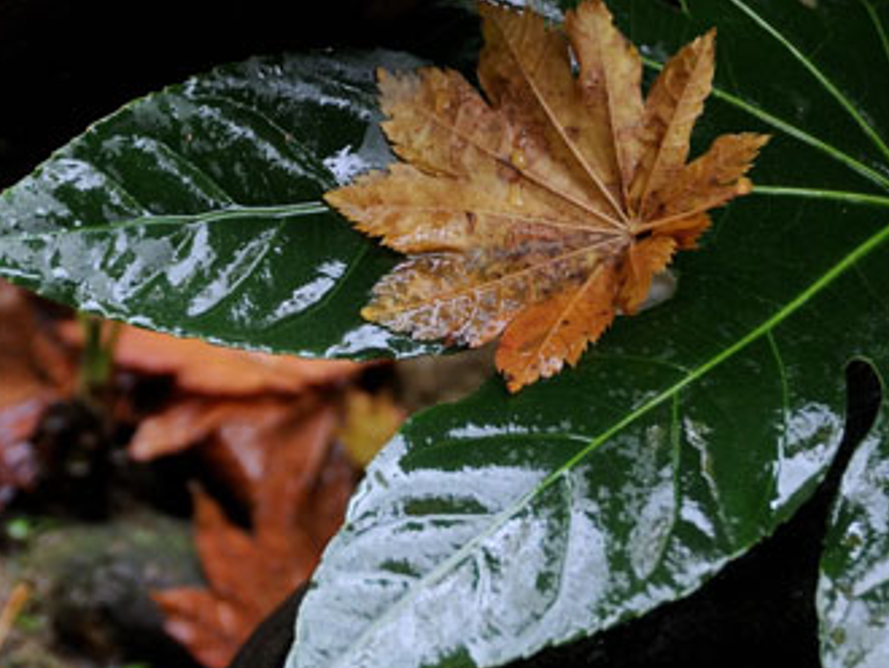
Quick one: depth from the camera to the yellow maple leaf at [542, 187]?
approx. 16.2 in
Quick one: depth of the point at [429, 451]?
approx. 15.1 in
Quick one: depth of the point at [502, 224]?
approx. 16.1 in
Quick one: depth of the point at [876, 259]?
approx. 16.4 in
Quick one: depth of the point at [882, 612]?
approx. 14.8 in
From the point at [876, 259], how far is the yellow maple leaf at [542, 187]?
approx. 2.8 in
